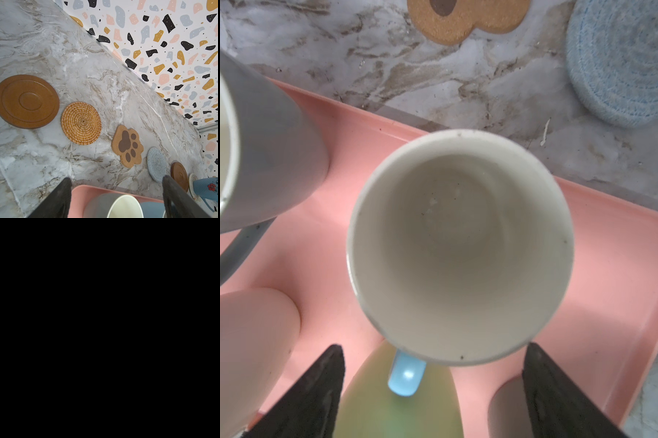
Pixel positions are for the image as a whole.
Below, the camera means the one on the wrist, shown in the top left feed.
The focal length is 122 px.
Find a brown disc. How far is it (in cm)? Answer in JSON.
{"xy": [26, 101], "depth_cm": 24.8}
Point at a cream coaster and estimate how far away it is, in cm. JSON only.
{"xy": [193, 186], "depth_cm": 52.9}
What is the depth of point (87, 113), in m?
0.328
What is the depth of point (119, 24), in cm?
44.0
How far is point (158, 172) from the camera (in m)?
0.422
